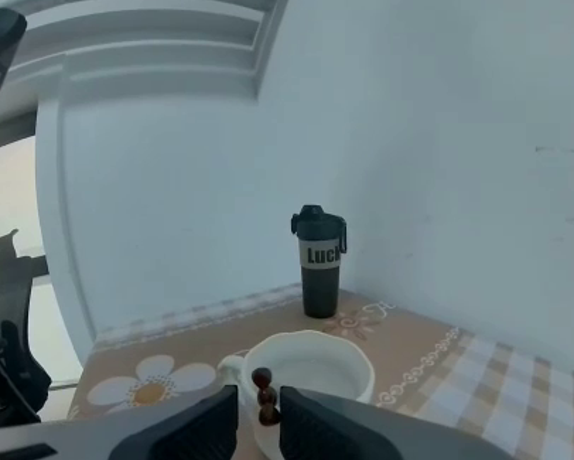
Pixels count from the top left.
So how far away from us is the bottle in this picture? -> The camera is 37cm from the bottle.
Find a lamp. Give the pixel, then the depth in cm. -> I'd need a view that shows the lamp, and this one doesn't.
Locate any cup with one point. -> 310,371
